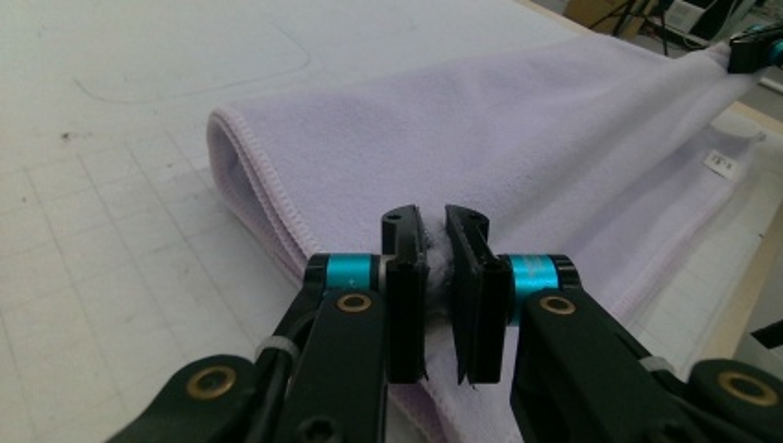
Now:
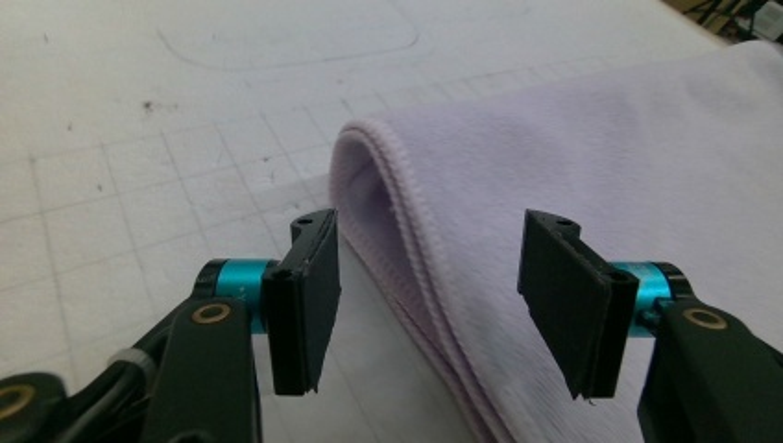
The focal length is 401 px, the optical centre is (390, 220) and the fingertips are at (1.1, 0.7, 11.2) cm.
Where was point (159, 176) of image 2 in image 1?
[76, 186]
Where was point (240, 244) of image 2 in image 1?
[146, 228]
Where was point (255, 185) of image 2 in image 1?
[160, 185]
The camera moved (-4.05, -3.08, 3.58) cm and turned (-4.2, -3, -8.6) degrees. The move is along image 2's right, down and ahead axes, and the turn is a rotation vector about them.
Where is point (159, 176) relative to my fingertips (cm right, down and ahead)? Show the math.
Match in image 1: (76, 186)
Lens distortion: small
Without the rotation = (76, 186) rotated by (4.2, 3, 8.6) degrees = (115, 114)
Parallax in y = 114 − 176 = -62 px
Pixels from centre = 114 − 220 = -106 px
Depth = (focal length × move down − pixels from centre × move ahead) / parallax = (401 × (-3.08) − (-106) × 3.58) / (-62) = (-1235.08 − (-379.48)) / (-62) = -855.6 / (-62) = 13.8 cm
Right of the camera = (x − centre x) × depth / focal length = (159 − 390) × 13.8 / 401 = -7.9 cm
Down from the camera = (y − centre y) × depth / focal length = (176 − 220) × 13.8 / 401 = -1.5 cm
Offset = (right, down, depth) − fingertips = (-7.9, -1.5, 13.8) − (1.1, 0.7, 11.2) = (-9.0, -2.2, 2.6) cm
Between the fingers? no
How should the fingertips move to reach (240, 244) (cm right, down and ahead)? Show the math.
Match in image 1: (146, 228)
Lens distortion: small
Without the rotation = (146, 228) rotated by (4.2, 3, 8.6) degrees = (177, 165)
Parallax in y = 165 − 244 = -79 px
Pixels from centre = 165 − 220 = -55 px
Depth = (focal length × move down − pixels from centre × move ahead) / parallax = (401 × (-3.08) − (-55) × 3.58) / (-79) = (-1235.08 − (-196.9)) / (-79) = -1038.18 / (-79) = 13.1 cm
Right of the camera = (x − centre x) × depth / focal length = (240 − 390) × 13.1 / 401 = -4.9 cm
Down from the camera = (y − centre y) × depth / focal length = (244 − 220) × 13.1 / 401 = 0.8 cm
Offset = (right, down, depth) − fingertips = (-4.9, 0.8, 13.1) − (1.1, 0.7, 11.2) = (-6.0, 0.1, 1.9) cm
Between the fingers? no
